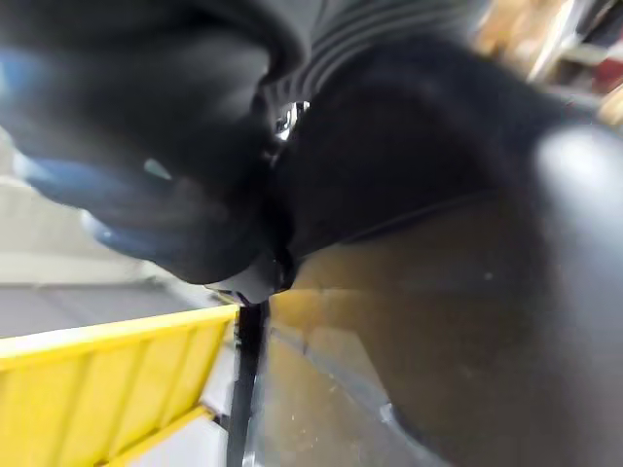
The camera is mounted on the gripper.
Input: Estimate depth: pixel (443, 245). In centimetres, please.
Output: 6.2 centimetres
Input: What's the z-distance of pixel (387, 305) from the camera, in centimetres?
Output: 7.7 centimetres
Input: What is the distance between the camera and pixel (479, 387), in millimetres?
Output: 65 millimetres
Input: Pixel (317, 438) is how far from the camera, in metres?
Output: 0.130 metres
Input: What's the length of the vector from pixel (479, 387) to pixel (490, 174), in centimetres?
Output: 4.6 centimetres
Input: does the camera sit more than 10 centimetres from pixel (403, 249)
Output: no
